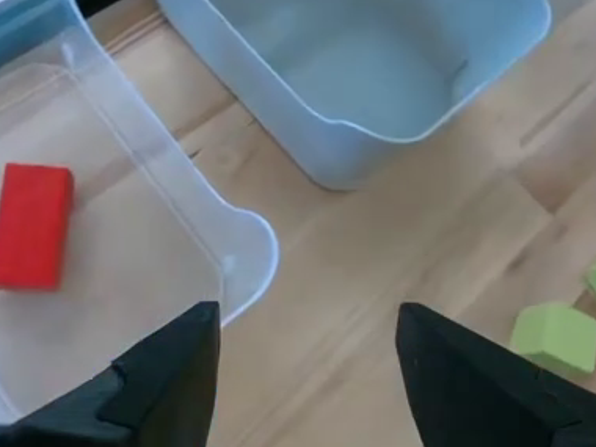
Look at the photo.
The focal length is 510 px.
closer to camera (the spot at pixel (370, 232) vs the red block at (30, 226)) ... the red block at (30, 226)
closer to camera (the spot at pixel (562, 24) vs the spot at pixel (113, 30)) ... the spot at pixel (113, 30)
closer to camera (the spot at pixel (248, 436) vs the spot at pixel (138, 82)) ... the spot at pixel (248, 436)
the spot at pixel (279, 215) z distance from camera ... 28.9 centimeters
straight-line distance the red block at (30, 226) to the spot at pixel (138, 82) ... 10.8 centimeters
